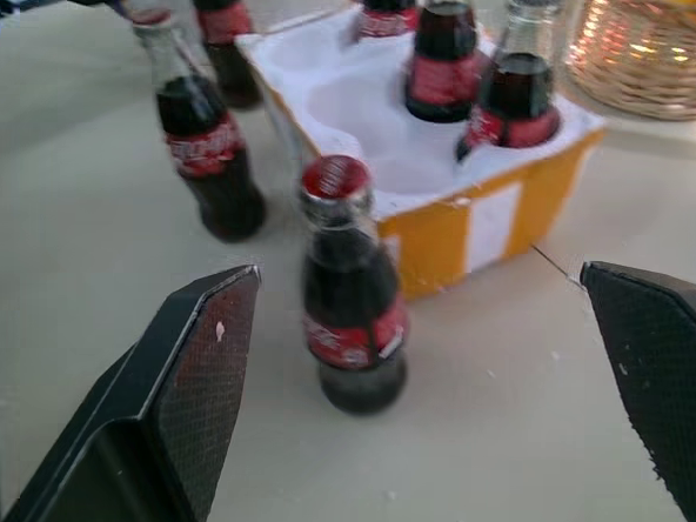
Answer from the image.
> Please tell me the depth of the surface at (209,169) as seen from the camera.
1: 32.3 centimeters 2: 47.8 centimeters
1
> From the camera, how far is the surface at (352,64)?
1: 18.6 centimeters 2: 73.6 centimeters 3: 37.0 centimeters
3
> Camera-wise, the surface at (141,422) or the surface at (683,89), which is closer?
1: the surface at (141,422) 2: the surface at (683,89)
1
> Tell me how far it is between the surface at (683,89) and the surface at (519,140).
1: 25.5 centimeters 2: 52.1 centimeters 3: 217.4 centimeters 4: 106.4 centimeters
1
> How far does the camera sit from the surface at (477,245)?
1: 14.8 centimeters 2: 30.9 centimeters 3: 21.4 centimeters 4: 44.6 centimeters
2
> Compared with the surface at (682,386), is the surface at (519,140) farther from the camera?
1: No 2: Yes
2
